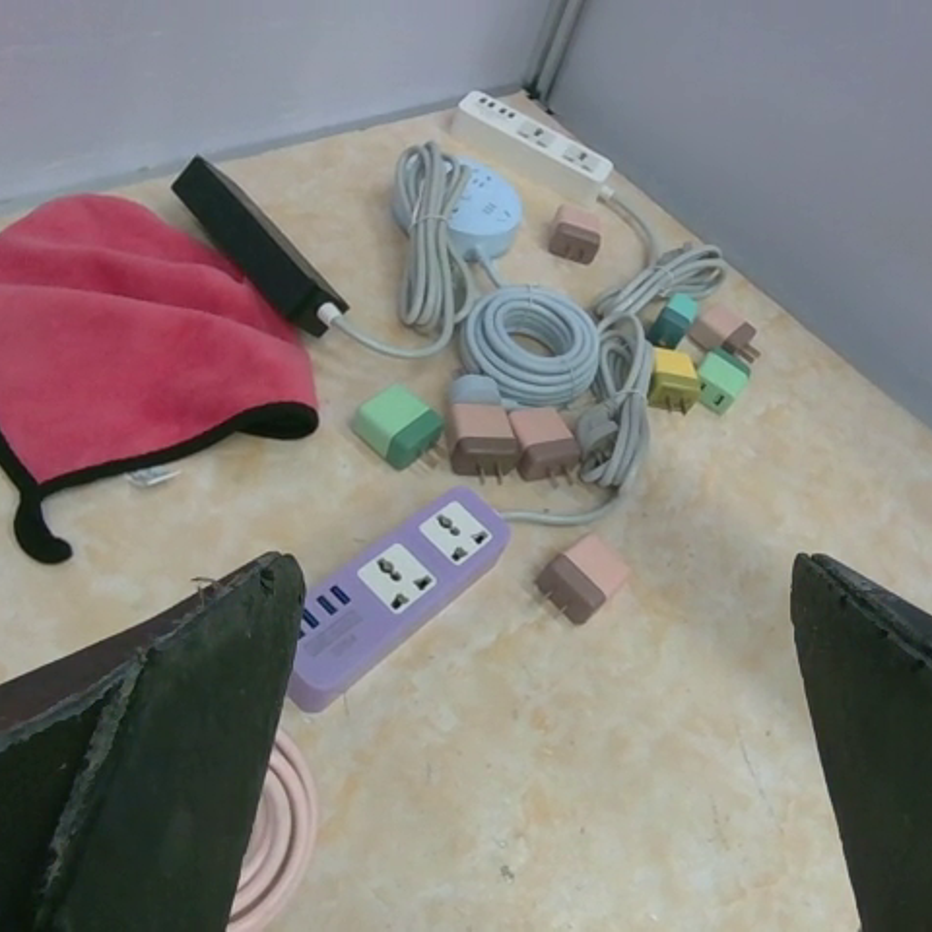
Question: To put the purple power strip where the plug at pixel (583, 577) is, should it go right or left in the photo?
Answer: right

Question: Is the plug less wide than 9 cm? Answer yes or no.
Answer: yes

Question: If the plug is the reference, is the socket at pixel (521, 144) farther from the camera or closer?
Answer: farther

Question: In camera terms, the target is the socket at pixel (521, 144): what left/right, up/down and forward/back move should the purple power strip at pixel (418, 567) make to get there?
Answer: 5.0 cm right; 36.7 cm up; 32.8 cm forward

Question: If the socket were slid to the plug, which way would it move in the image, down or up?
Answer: down

